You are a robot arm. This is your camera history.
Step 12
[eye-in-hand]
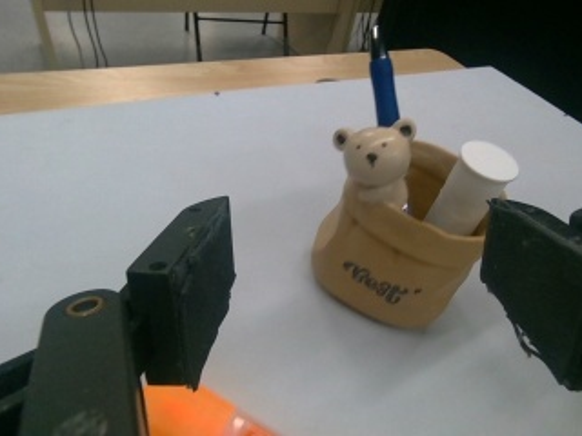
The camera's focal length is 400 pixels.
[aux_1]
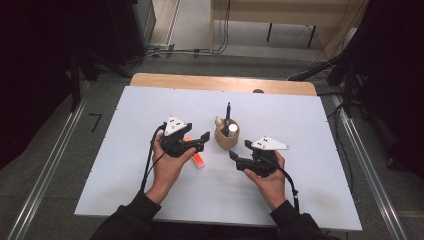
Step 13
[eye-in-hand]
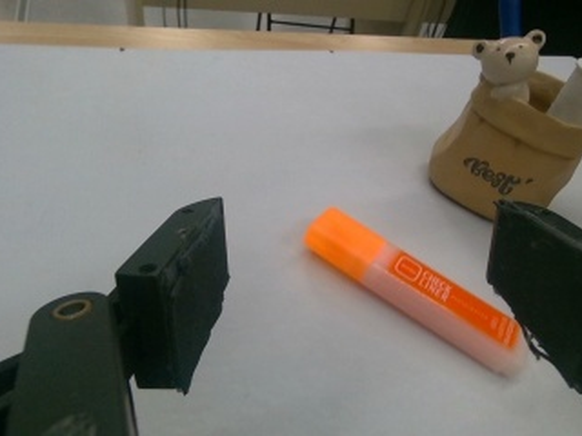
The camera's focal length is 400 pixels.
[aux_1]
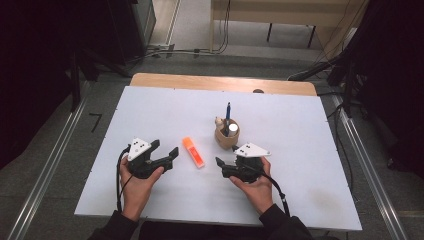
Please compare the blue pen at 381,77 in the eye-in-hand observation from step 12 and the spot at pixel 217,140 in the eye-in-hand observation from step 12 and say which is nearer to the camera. The blue pen at 381,77 in the eye-in-hand observation from step 12
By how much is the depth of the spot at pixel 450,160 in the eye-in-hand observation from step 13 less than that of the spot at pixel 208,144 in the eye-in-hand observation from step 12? 2.5 in
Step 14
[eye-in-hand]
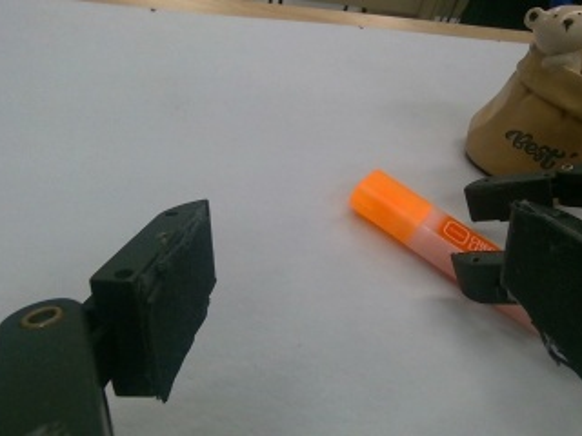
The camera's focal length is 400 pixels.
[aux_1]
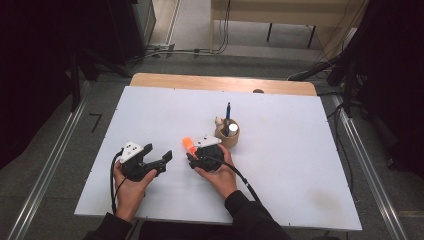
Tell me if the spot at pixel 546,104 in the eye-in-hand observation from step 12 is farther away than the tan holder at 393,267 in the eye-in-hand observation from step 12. Yes
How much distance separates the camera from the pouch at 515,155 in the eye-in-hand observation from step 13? 8.4 in
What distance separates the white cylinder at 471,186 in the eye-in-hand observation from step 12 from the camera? 6.6 in
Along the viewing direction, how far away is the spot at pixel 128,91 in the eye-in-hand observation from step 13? 11.7 in
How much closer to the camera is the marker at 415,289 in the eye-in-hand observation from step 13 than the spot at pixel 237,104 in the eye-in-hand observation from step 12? 6.9 in
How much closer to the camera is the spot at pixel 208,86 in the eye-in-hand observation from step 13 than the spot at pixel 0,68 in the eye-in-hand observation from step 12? 49.6 in
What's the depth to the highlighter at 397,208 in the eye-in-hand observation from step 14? 7.4 in
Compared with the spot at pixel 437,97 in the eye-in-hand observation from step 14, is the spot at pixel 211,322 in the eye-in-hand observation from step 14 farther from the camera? No
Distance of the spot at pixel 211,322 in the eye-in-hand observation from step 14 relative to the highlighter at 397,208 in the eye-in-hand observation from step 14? 3.9 in
